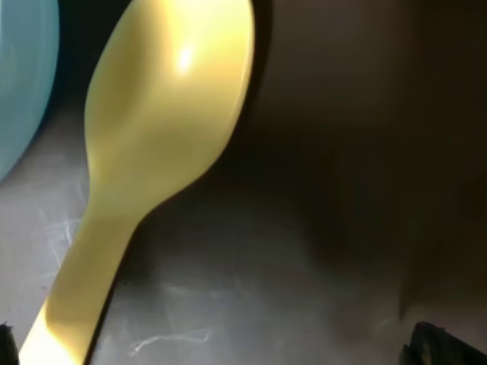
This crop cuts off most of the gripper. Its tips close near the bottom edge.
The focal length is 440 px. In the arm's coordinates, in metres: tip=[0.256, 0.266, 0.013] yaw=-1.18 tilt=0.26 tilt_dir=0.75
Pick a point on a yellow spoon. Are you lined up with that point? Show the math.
Yellow spoon: at (171, 79)
Where the gripper would land: (211, 318)
Gap right in the image ≈ -0.008 m
Gap up in the image ≈ 0.061 m
Image right, in the arm's axes = (cos(yaw), sin(yaw)) = (cos(-1.18), sin(-1.18)) = (0.381, -0.925)
Image up, in the arm's axes = (-sin(yaw), cos(yaw)) = (0.925, 0.381)
Move = gap right × image right + gap up × image up = -0.008 × (0.381, -0.925) + 0.061 × (0.925, 0.381) = (0.053, 0.031) m
New position = tip + move = (0.256, 0.266) + (0.053, 0.031) = (0.309, 0.297) m
Length of the move = √(0.053² + 0.031²) = 0.061 m
Lined up (within 0.02 m)? 0.061 ≥ 0.02, so no
